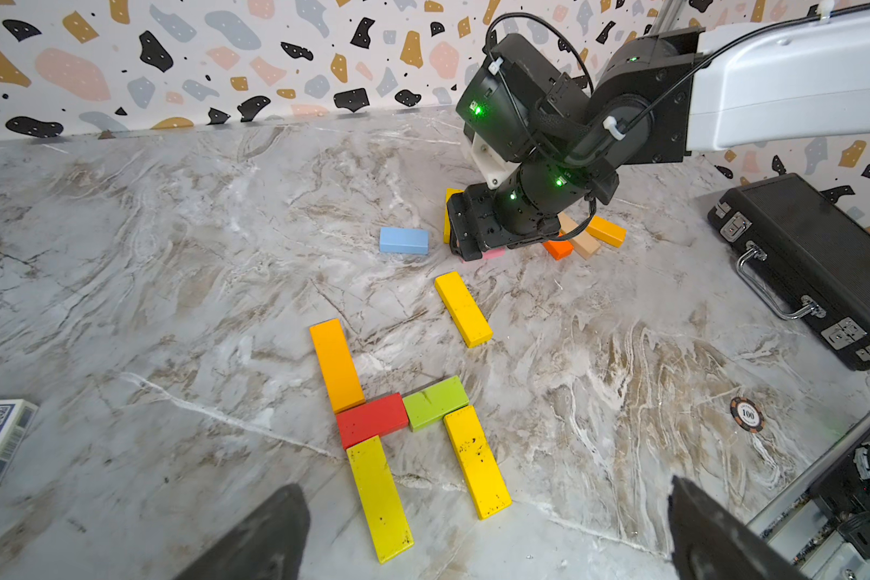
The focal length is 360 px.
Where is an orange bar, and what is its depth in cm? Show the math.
Location: (336, 363)
Edge pixels: (323, 322), (350, 408)
Size in the image = √((350 - 323)² + (408 - 322)²) = 90 px
Physical size ≈ 9.1 cm
Distance from the camera = focal length · physical size / size in the image = 360 · 9.1 / 90 = 36.4 cm
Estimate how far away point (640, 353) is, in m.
0.450
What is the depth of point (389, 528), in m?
0.296
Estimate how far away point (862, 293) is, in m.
0.490
